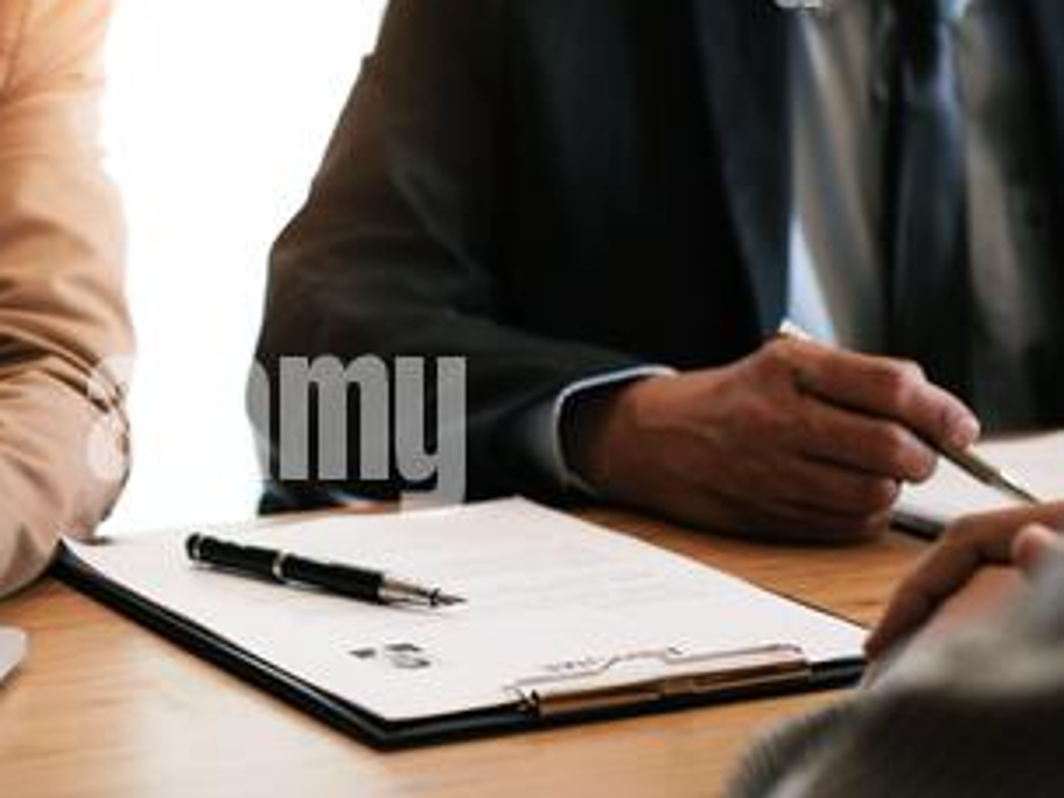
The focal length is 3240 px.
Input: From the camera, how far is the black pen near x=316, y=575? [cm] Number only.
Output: 147.4
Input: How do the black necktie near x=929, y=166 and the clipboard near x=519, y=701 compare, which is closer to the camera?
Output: clipboard
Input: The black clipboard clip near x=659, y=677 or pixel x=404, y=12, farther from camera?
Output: pixel x=404, y=12
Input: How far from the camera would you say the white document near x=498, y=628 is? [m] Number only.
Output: 1.400
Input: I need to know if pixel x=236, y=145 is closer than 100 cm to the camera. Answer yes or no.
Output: no
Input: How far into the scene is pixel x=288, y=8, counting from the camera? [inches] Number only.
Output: 103.6
